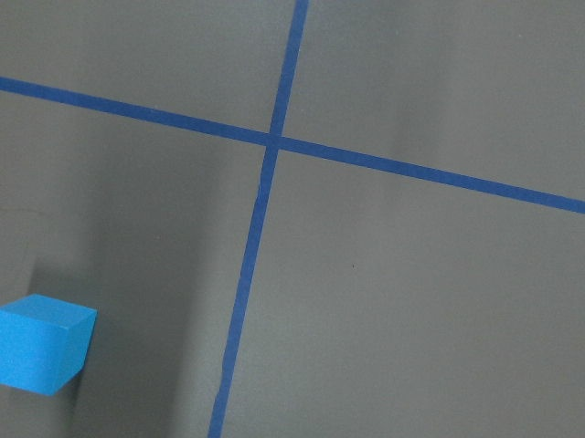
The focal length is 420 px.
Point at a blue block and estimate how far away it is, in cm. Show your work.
Position in the image: (46, 332)
Endpoints: (28, 389), (51, 298)
Apparent size = √((51 − 28)² + (389 − 298)²) = 94 px
Real size ≈ 6.8 cm
Distance = focal length × real size / apparent size = 420 × 6.8 / 94 = 30.4 cm
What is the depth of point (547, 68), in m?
0.347
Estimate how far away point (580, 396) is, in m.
0.361
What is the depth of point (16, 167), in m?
0.323
